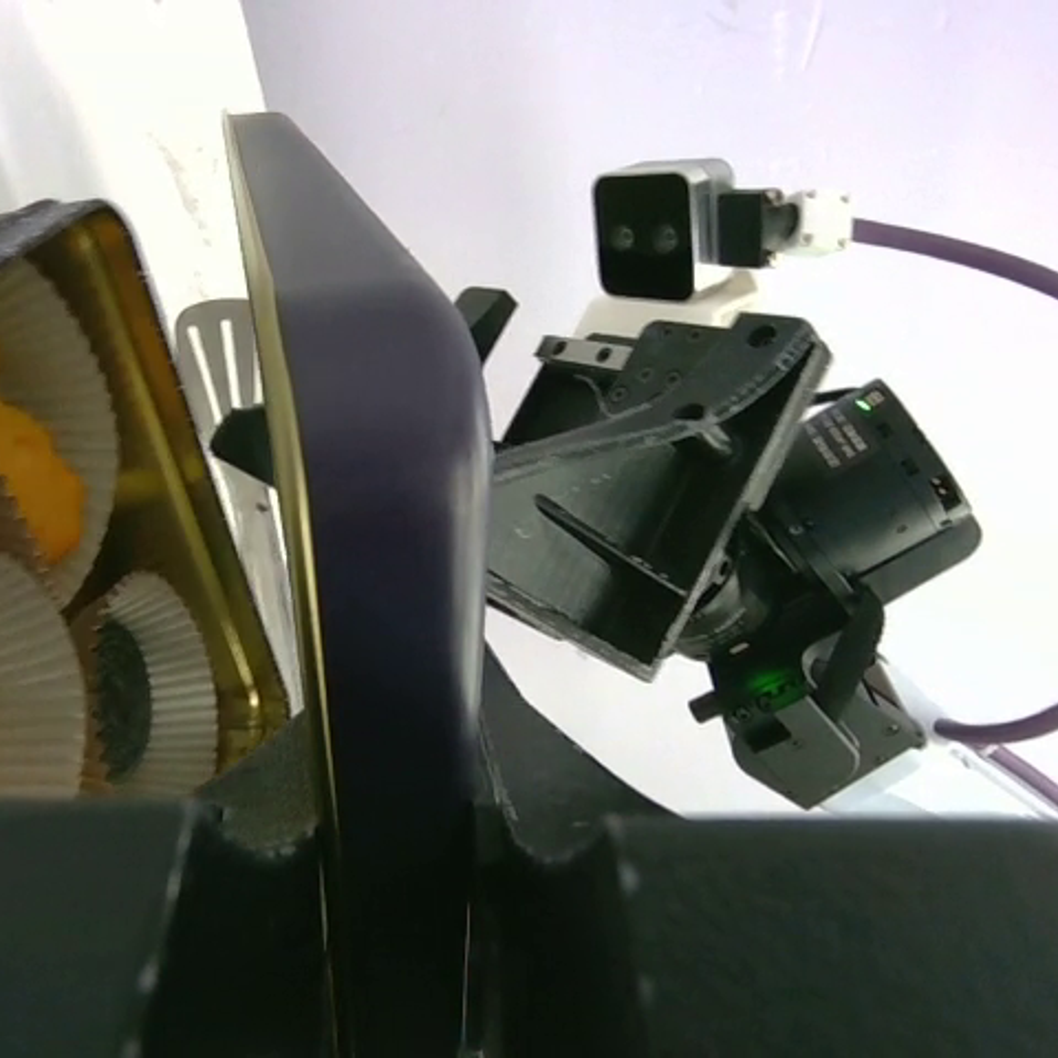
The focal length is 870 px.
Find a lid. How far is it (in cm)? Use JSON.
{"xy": [373, 488], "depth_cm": 6.0}
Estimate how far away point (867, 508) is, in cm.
28.5
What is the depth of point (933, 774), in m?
0.36
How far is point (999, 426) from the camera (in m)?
0.60
